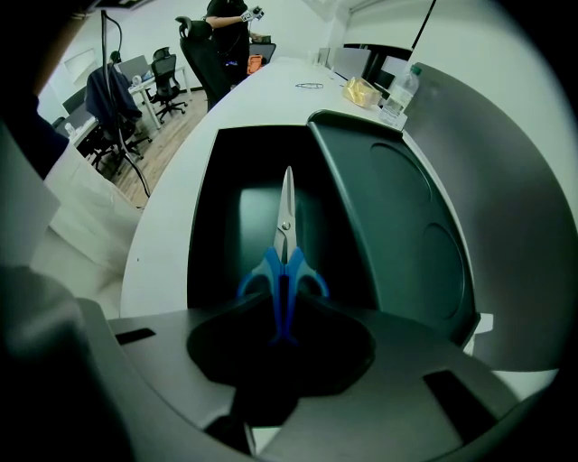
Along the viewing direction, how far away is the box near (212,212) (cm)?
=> around 11 cm
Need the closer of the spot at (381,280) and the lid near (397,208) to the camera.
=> the spot at (381,280)
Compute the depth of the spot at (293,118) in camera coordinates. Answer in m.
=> around 0.25 m
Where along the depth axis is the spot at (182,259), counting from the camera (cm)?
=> around 12 cm
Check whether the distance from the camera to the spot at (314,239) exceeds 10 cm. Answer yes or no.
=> yes
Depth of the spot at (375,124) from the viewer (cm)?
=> around 12 cm
